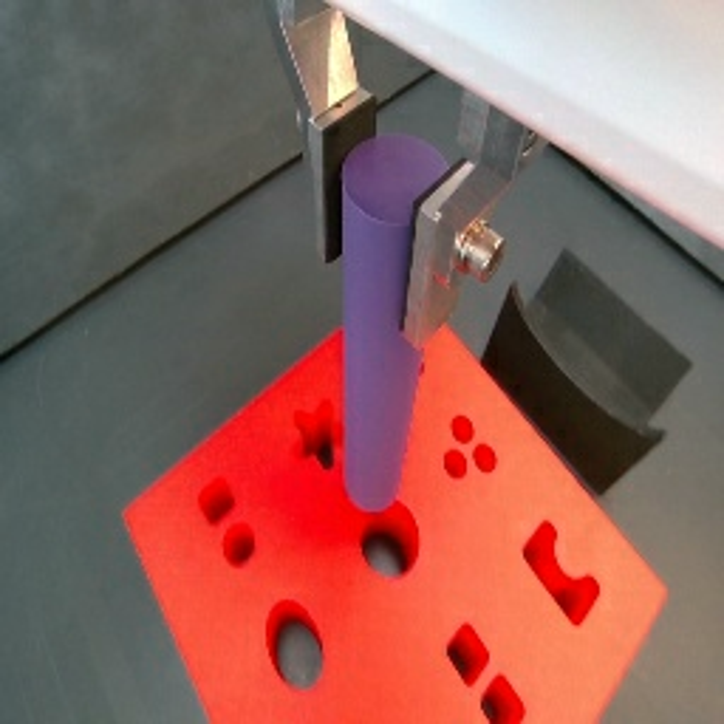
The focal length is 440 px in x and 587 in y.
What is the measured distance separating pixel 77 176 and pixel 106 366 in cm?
12.0

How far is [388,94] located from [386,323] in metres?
0.42

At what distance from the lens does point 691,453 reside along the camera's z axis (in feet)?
1.14

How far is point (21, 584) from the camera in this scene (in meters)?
0.28

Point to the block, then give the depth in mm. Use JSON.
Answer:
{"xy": [397, 629], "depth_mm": 240}

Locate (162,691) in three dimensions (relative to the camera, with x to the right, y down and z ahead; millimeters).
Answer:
(-115, 148, 265)

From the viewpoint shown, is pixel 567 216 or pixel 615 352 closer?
pixel 615 352

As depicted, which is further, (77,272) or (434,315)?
(77,272)

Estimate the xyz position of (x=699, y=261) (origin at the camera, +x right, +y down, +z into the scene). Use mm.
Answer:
(335, -75, 424)

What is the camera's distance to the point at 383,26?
79mm

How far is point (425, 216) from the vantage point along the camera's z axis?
11.9cm

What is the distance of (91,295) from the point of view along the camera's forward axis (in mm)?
382

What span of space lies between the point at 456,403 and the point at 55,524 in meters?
0.28

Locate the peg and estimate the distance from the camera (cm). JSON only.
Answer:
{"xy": [374, 340], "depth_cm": 16.5}

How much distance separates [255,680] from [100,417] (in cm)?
20.2

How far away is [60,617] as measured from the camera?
0.912 feet

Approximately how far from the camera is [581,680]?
0.23 metres

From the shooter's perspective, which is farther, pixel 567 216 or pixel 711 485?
pixel 567 216

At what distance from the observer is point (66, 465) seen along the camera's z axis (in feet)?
1.05
